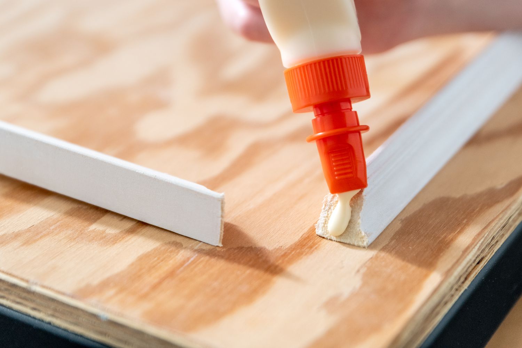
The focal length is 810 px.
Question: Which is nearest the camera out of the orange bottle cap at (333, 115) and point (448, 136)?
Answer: orange bottle cap at (333, 115)

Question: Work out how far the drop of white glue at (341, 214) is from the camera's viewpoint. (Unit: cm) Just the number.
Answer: 28.1

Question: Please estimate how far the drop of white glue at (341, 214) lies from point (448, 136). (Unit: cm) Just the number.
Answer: 7.9

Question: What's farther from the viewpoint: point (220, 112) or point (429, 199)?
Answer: point (220, 112)

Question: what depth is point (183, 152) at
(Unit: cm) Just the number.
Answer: 33.4

